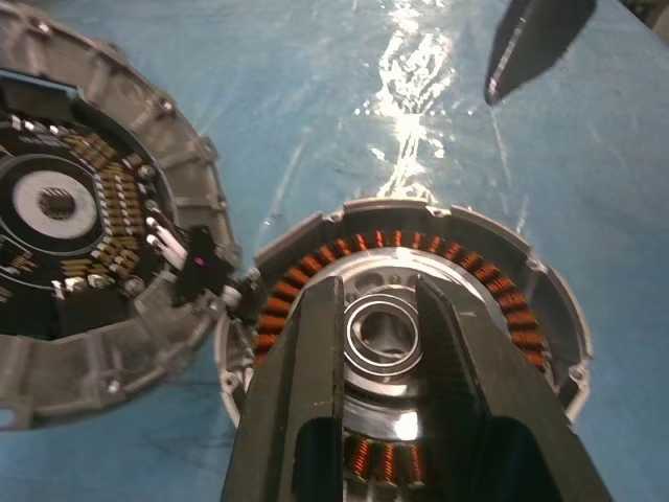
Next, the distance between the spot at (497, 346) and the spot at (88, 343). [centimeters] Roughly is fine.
8 cm
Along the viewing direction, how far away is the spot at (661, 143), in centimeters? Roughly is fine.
20 cm
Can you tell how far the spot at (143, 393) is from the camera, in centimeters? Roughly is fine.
8 cm
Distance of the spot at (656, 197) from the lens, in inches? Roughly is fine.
7 in
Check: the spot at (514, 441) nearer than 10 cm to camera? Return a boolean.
true
